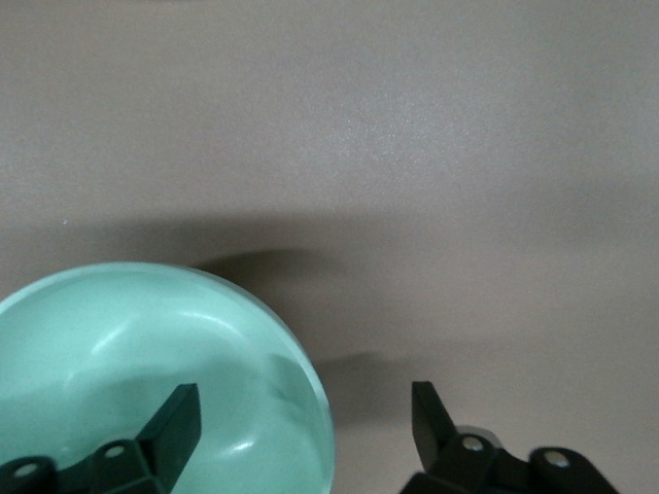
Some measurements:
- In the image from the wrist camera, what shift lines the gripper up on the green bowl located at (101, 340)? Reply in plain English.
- Pointing the fingers straight at the green bowl calls for a shift of 8.7 cm left and 2.0 cm up.
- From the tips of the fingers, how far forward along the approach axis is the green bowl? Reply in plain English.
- The axial distance from the jaws to the green bowl is 0.8 cm.
